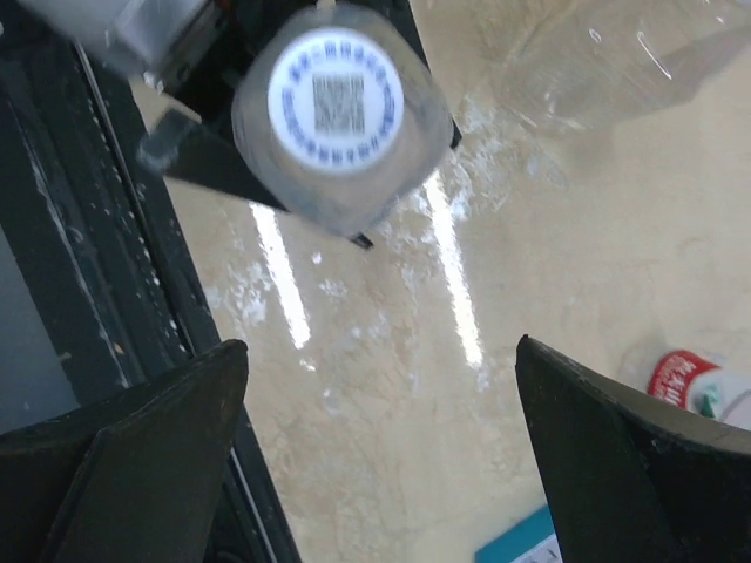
<question>How wide is the cap at pixel <335, 85> where the fingers would close on it (centimeters)? Roughly is fine. Return JSON.</question>
<answer>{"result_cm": 3}</answer>
<question>What's the z-distance of the bottle at pixel <343, 117> from the camera (centimeters)? Roughly is fine. Return JSON.</question>
<answer>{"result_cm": 10}</answer>
